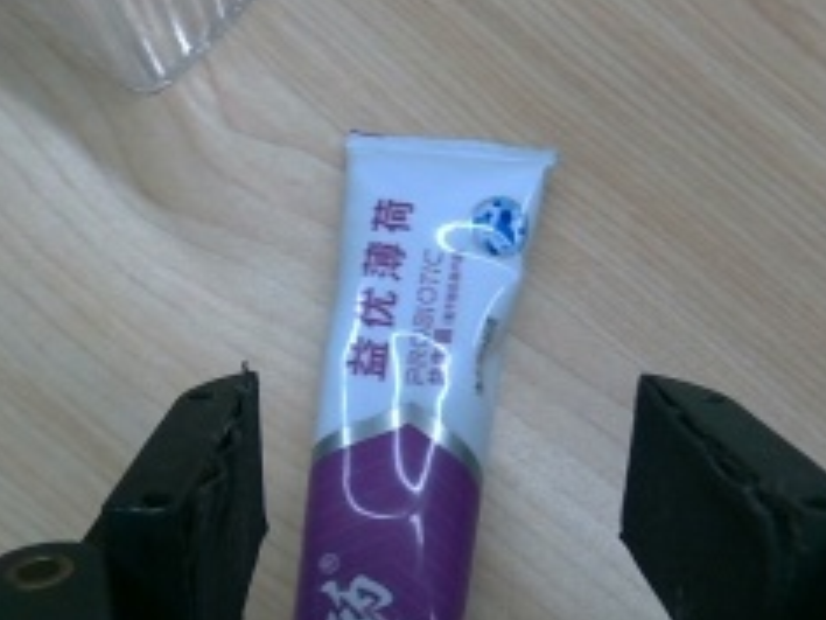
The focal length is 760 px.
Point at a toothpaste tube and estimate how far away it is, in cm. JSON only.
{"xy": [439, 194], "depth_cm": 15.9}
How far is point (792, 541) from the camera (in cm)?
6.9
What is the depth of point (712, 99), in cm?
17.9
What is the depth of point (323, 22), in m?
0.18
